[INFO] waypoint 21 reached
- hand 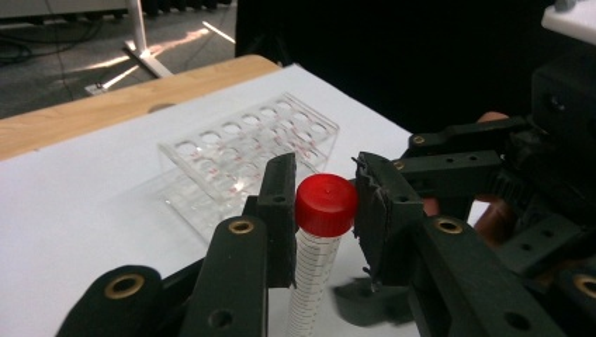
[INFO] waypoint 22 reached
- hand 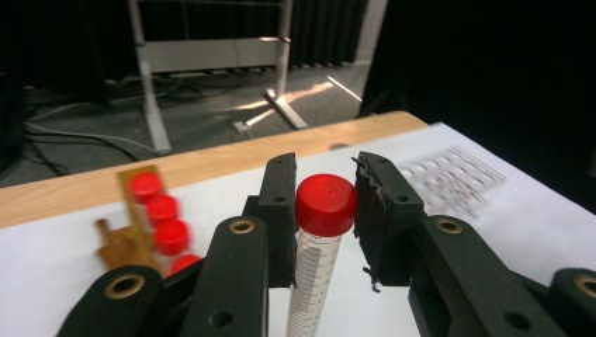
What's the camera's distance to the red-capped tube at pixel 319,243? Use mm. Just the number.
96
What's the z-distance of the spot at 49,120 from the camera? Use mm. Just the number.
1518
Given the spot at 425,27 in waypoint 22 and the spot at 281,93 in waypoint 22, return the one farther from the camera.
spot at 281,93 in waypoint 22
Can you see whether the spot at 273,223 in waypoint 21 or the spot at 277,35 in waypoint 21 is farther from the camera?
spot at 277,35 in waypoint 21
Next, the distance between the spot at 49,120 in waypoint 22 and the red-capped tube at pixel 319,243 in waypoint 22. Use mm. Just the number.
1914
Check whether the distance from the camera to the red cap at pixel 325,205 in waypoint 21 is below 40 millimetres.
no
